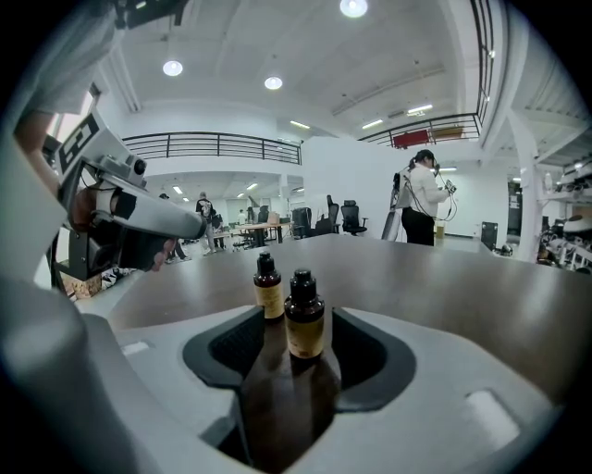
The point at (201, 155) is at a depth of 3071 millimeters.
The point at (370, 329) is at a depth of 38 millimeters.
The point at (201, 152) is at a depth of 3187 millimeters.
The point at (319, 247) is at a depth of 461 millimeters.
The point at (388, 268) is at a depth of 263 millimeters.
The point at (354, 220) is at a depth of 3424 millimeters.
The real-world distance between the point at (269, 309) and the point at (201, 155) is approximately 4631 millimeters.
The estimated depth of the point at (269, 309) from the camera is 143 millimeters.
